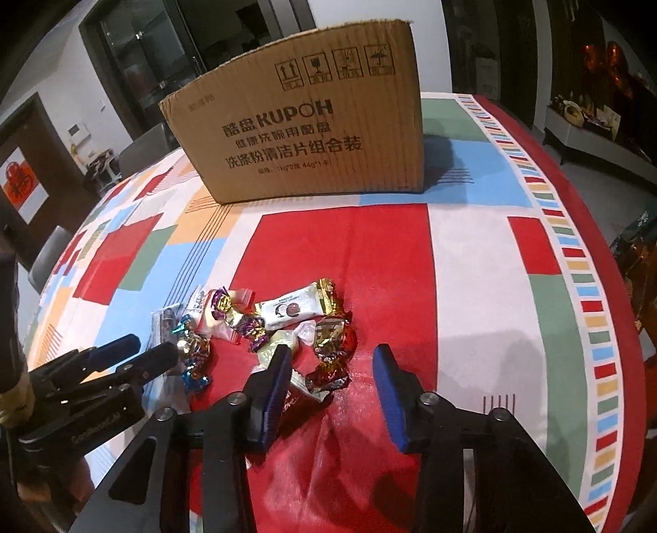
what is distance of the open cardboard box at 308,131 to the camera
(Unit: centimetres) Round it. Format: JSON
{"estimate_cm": 18}
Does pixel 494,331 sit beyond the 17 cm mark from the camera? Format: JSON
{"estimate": false}
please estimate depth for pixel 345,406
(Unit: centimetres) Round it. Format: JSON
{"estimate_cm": 13}
